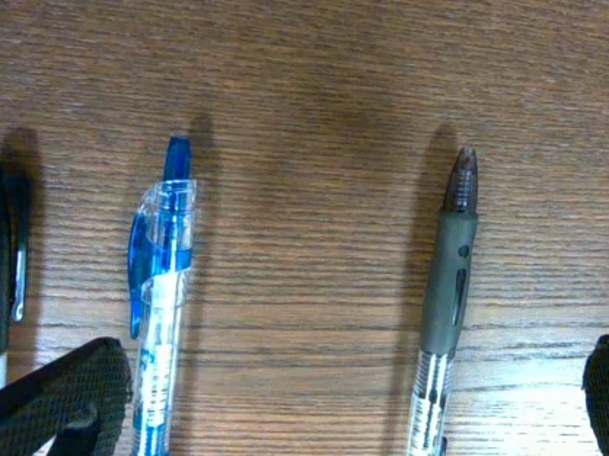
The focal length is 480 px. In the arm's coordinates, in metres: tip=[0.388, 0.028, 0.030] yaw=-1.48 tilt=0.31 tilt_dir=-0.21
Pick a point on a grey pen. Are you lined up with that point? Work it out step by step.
Grey pen: pixel (449, 271)
Spot straight below the gripper: (348, 290)
Gap right in the picture ≈ 0.026 m
Gap up in the picture ≈ 0.008 m
Picture right, in the arm's axes = (cos(yaw), sin(yaw)) = (cos(-1.48), sin(-1.48)) = (0.091, -0.996)
Picture up, in the arm's axes = (-sin(yaw), cos(yaw)) = (0.996, 0.091)
Move = gap right * picture right + gap up * picture up = 0.026 * (0.091, -0.996) + 0.008 * (0.996, 0.091) = (0.010, -0.025) m
Target = tip + move = (0.388, 0.028) + (0.010, -0.025) = (0.398, 0.003) m
Length of the move = sqrt(0.010^2 + (-0.025)^2) = 0.027 m
Lined up (within 0.02 m)? 0.027 >= 0.02, so no
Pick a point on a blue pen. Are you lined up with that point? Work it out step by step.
Blue pen: pixel (165, 217)
Spot straight below the gripper: (348, 290)
Gap right in the picture ≈ -0.046 m
Gap up in the picture ≈ 0.023 m
Picture right, in the arm's axes = (cos(yaw), sin(yaw)) = (cos(-1.48), sin(-1.48)) = (0.091, -0.996)
Picture up, in the arm's axes = (-sin(yaw), cos(yaw)) = (0.996, 0.091)
Move = gap right * picture right + gap up * picture up = -0.046 * (0.091, -0.996) + 0.023 * (0.996, 0.091) = (0.019, 0.048) m
Target = tip + move = (0.388, 0.028) + (0.019, 0.048) = (0.407, 0.076) m
Length of the move = sqrt(0.019^2 + 0.048^2) = 0.052 m
Lined up (within 0.02 m)? 0.052 >= 0.02, so no
